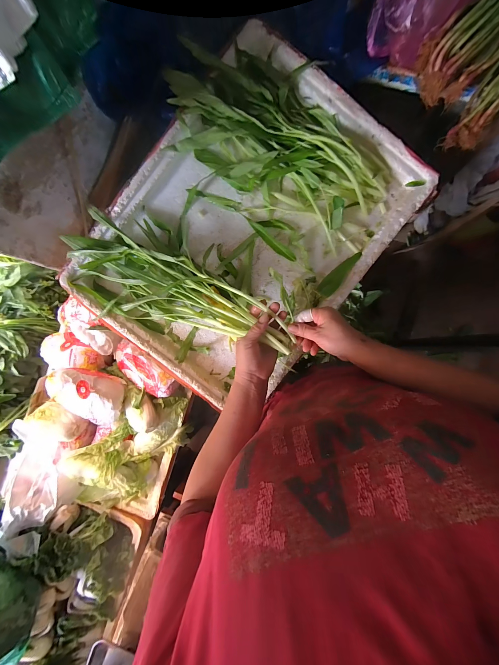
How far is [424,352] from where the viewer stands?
117.6cm

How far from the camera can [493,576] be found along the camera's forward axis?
0.444 ft

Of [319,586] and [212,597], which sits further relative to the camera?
[212,597]

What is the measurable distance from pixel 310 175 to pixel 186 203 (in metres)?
0.235

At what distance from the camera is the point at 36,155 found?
444 mm

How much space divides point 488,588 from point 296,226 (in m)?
0.508

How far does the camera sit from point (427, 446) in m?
0.180

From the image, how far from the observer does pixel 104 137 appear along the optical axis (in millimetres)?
541

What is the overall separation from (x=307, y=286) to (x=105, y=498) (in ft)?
2.520

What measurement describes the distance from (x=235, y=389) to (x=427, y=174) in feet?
1.691

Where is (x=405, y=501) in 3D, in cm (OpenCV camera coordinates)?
(10.0, 10.8, 16.7)

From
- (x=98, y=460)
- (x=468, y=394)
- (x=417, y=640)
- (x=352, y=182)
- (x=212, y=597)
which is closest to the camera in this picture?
(x=417, y=640)

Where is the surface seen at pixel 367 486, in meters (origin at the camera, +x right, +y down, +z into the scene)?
(0.081, 0.106, 0.179)

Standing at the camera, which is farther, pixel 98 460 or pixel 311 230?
pixel 98 460

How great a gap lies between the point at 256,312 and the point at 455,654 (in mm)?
373

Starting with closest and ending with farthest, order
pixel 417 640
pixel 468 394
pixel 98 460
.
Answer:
pixel 417 640 → pixel 468 394 → pixel 98 460

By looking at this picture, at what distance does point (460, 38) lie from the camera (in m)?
0.430

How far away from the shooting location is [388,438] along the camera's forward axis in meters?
0.193

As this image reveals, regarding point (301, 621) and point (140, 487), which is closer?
point (301, 621)

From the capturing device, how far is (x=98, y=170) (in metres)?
0.550

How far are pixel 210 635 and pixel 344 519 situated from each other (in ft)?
0.362

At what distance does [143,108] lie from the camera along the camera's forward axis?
1.755 ft

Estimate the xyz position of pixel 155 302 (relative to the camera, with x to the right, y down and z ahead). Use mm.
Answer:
(-175, -55, 488)
